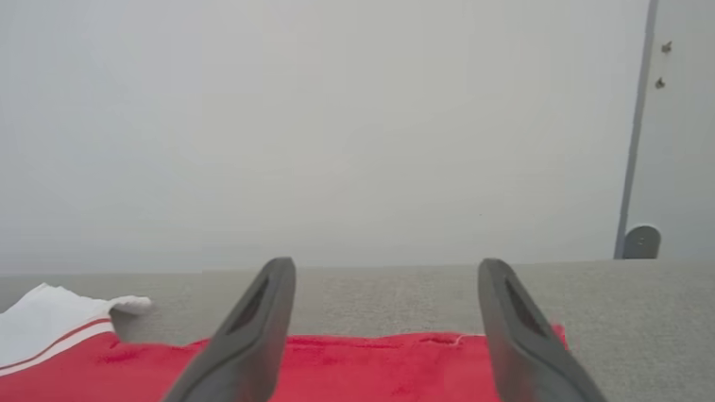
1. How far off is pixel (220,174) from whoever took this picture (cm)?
57.2 cm
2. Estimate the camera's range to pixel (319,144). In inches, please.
21.2 in
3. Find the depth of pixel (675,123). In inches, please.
19.4 in
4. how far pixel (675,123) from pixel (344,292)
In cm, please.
42.2 cm
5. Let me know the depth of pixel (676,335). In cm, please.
24.7 cm
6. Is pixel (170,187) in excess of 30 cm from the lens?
yes
